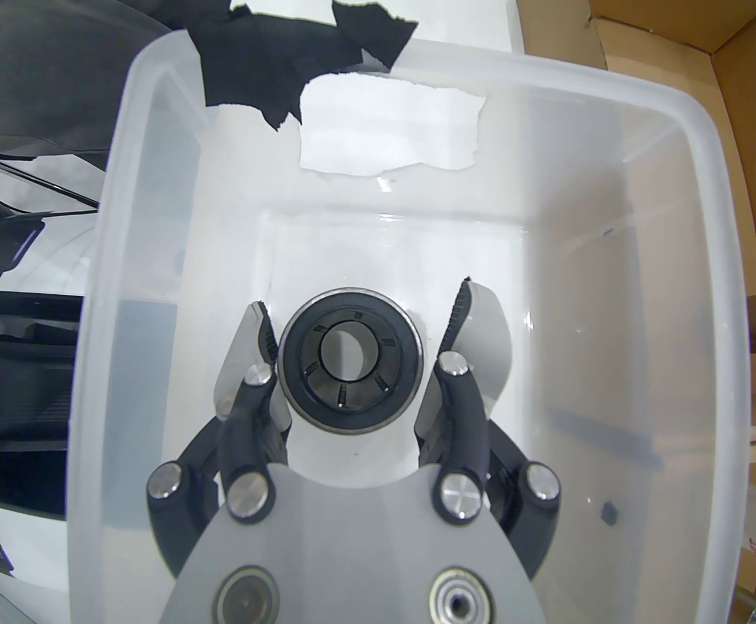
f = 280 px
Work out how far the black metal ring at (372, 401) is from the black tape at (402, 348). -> 22 millimeters
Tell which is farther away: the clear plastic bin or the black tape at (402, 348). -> the clear plastic bin
